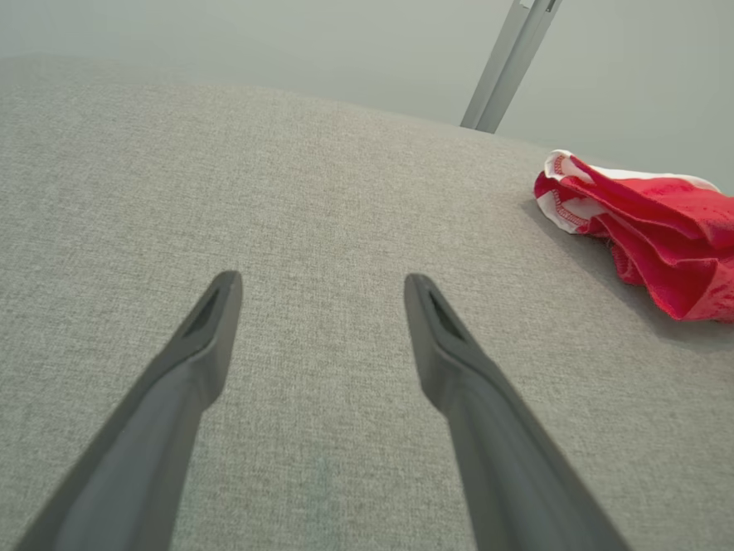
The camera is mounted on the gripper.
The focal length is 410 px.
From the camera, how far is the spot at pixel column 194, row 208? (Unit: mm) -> 220 millimeters
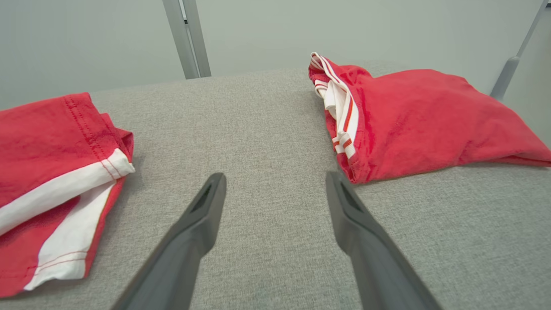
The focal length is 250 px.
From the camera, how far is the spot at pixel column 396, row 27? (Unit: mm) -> 709 millimeters
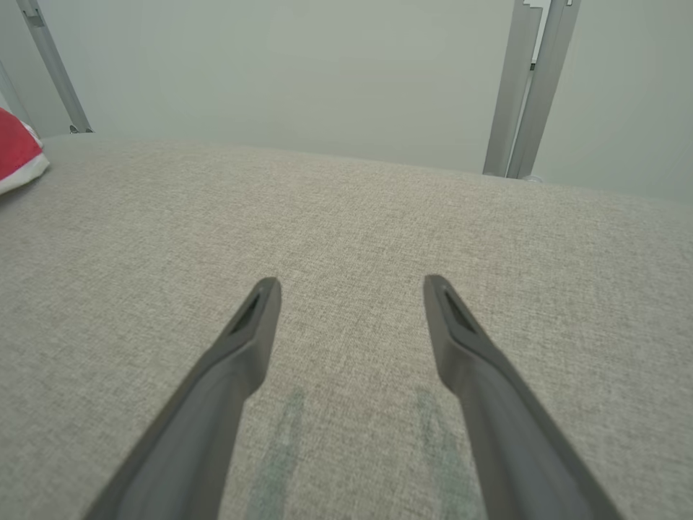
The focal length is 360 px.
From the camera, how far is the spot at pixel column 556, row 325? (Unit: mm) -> 156 millimeters
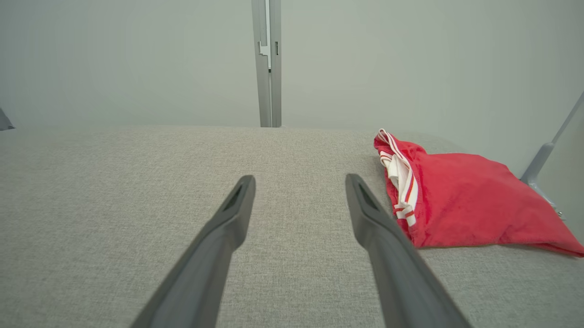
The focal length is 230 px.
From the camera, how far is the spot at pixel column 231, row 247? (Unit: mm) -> 78 millimeters
